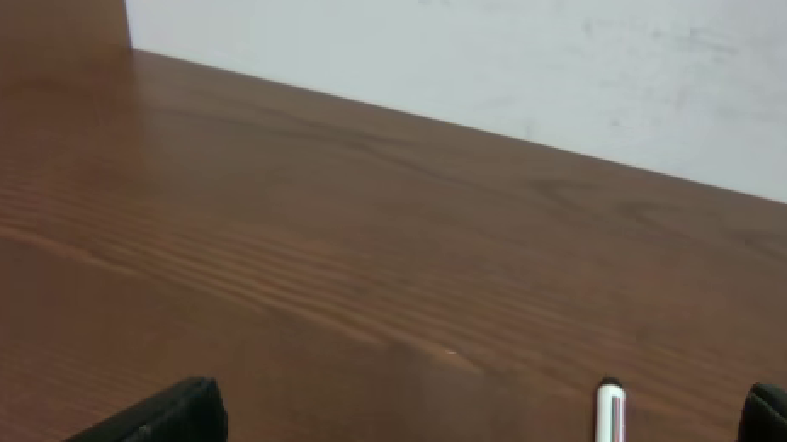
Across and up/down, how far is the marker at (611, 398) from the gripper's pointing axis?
7.5 centimeters right / 15.3 centimeters down
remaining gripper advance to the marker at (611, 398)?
15.8 centimeters
